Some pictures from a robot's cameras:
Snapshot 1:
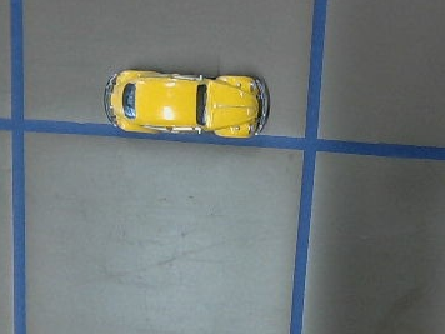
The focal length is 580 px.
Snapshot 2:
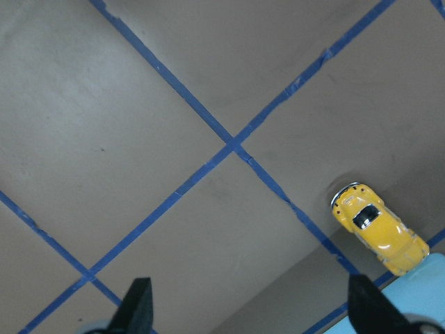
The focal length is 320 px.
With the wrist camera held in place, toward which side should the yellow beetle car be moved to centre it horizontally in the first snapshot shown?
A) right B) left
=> A
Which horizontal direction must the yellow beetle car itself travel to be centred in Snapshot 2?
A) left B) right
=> A
